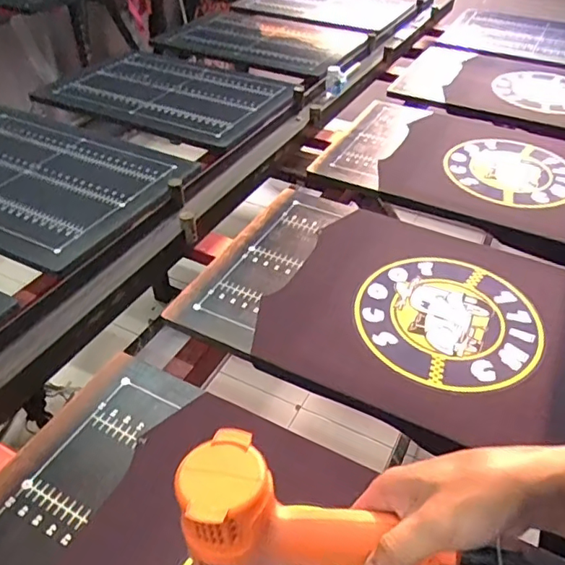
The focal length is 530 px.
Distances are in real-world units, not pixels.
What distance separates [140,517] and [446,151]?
39.87 inches

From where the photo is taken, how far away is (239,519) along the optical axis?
33.2cm

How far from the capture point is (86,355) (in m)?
1.89

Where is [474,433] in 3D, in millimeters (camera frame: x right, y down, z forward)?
(234, 185, 652)

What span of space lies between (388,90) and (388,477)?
4.365 ft

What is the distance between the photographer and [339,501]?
23.57 inches

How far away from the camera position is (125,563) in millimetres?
533

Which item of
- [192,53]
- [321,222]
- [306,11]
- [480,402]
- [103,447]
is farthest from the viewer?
[306,11]

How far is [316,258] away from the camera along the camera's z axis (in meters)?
0.90

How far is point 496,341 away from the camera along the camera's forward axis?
2.493 feet

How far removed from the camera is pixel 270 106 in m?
1.32

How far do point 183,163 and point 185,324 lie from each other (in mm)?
488

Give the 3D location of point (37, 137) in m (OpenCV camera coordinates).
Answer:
(-0.574, -0.340, 1.254)

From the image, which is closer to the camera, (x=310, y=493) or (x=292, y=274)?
(x=310, y=493)

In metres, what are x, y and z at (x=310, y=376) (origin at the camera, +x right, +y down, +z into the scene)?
(0.037, 0.125, 0.711)

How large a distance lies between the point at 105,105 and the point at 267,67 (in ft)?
1.85

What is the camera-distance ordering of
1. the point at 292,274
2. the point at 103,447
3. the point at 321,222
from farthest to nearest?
the point at 321,222 > the point at 292,274 > the point at 103,447

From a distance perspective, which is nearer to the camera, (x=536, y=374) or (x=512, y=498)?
(x=512, y=498)

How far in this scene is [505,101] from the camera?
1458mm

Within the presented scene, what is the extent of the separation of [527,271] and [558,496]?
0.64 m

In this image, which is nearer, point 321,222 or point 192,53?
point 321,222

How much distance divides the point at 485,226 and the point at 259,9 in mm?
1810

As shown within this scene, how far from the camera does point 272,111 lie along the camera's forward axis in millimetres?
1303
